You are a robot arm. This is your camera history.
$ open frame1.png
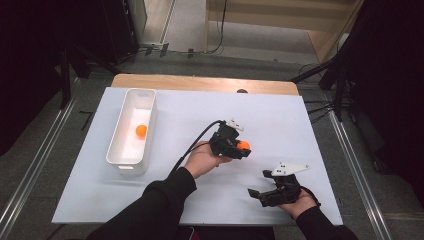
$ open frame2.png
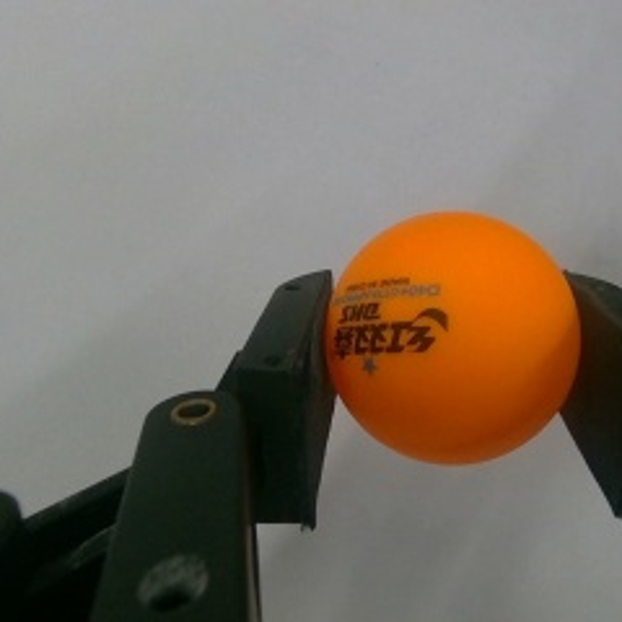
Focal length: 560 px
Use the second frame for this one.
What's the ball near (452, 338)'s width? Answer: 3.9 cm
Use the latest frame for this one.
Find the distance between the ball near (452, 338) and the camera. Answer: 7.7 cm
